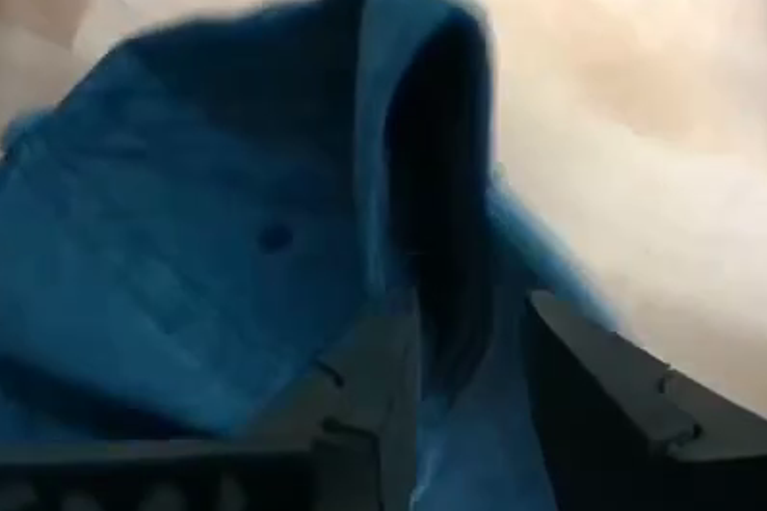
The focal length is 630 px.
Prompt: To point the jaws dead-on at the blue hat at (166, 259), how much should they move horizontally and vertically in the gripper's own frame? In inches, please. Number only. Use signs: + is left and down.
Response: 3.4, 0.8

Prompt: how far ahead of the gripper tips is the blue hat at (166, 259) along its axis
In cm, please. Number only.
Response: 7.0

